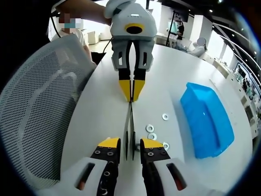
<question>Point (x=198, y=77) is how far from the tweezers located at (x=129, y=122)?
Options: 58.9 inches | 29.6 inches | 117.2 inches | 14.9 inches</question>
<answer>14.9 inches</answer>
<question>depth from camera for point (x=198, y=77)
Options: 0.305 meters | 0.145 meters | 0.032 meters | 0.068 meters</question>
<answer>0.305 meters</answer>
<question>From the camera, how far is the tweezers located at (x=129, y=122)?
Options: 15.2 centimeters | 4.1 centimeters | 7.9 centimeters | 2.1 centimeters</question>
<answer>15.2 centimeters</answer>
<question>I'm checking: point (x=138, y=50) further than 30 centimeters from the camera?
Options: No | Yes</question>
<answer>No</answer>
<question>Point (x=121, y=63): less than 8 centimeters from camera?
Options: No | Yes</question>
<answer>No</answer>
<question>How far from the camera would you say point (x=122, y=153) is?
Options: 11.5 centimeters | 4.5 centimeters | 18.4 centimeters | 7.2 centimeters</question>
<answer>11.5 centimeters</answer>
